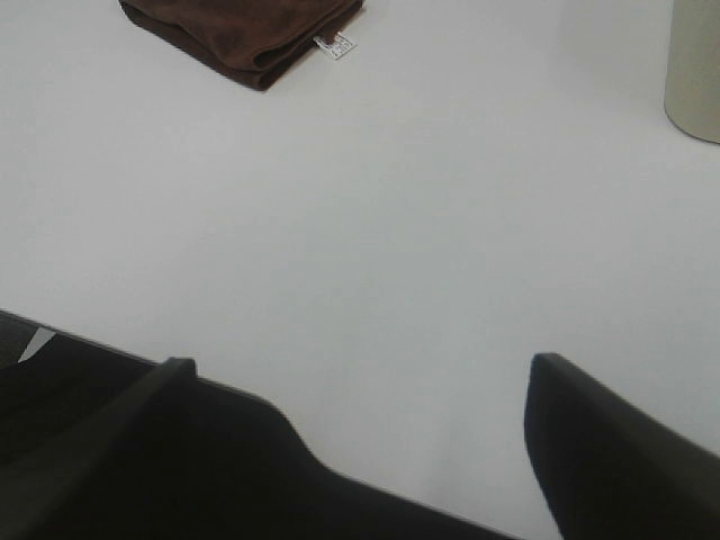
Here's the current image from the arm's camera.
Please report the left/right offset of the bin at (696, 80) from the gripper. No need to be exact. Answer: Right by 9 inches.
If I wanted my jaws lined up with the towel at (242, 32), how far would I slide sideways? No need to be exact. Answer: Left by 4 inches.
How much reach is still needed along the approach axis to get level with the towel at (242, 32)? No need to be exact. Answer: Around 16 inches.
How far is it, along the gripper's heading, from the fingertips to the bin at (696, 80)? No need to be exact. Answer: Around 12 inches.
